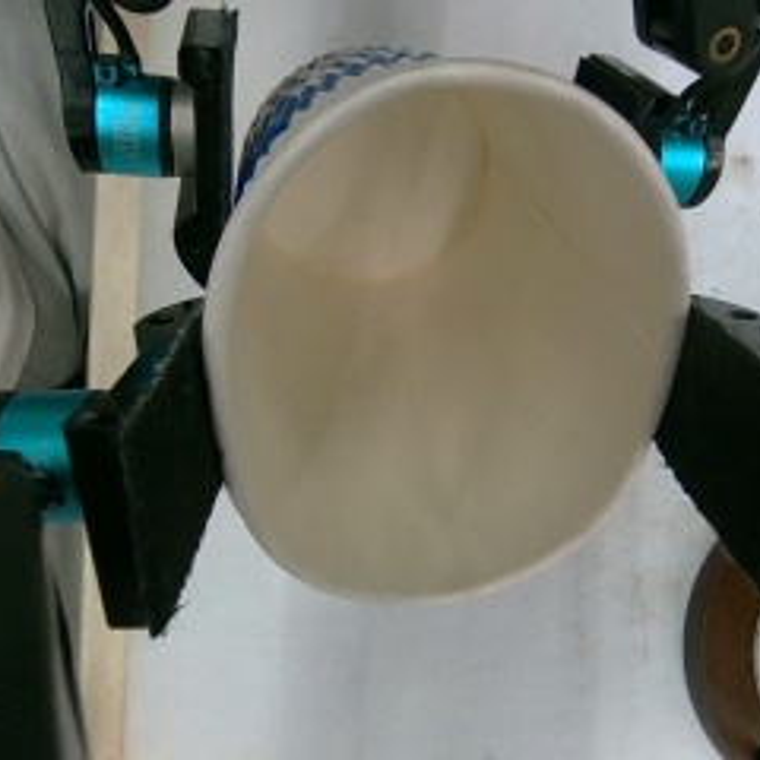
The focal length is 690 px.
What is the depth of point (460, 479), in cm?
11.6
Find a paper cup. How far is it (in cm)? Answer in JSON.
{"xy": [448, 286], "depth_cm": 15.0}
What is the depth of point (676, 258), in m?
0.094
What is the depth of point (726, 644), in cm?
22.0
